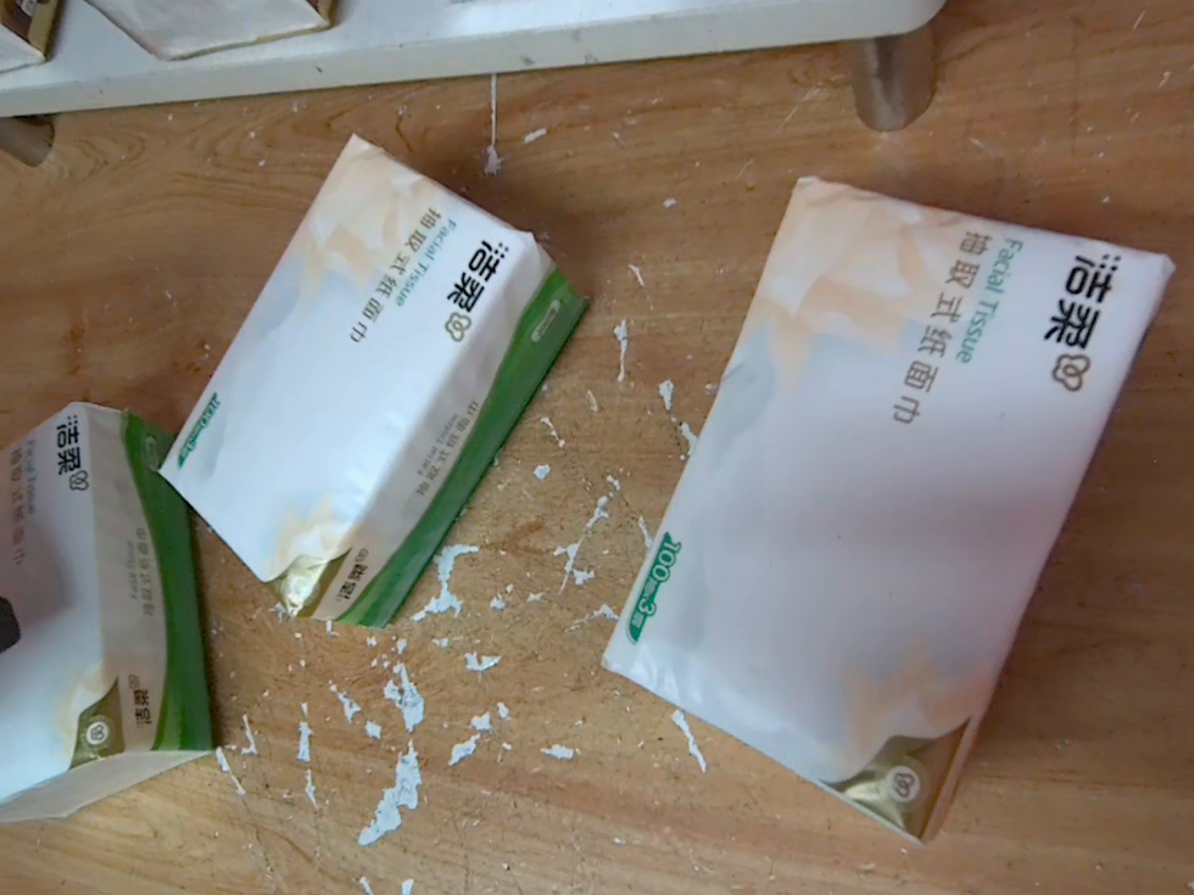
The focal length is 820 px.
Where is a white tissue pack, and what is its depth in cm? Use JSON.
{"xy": [941, 336], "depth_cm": 19.3}
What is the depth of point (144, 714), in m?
0.306
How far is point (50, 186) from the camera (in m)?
0.458
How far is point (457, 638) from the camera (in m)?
0.298
